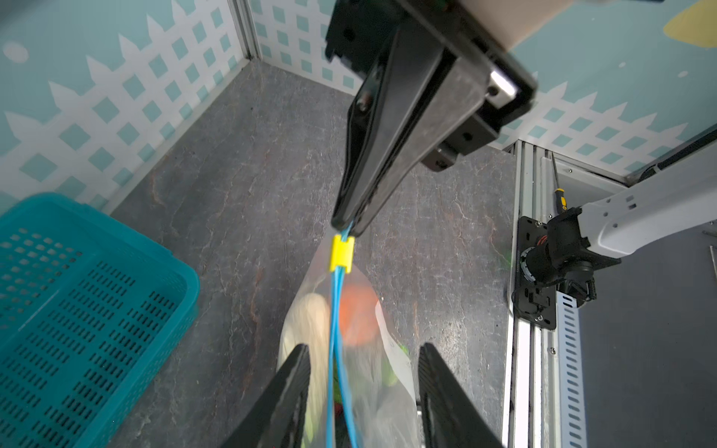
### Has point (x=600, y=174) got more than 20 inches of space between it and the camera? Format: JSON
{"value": true}

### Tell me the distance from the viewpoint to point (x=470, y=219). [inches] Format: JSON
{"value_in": 20.3}

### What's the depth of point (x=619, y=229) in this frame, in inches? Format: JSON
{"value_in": 12.2}

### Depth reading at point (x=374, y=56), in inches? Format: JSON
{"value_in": 5.1}

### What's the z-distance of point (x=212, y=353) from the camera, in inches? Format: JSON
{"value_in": 14.3}

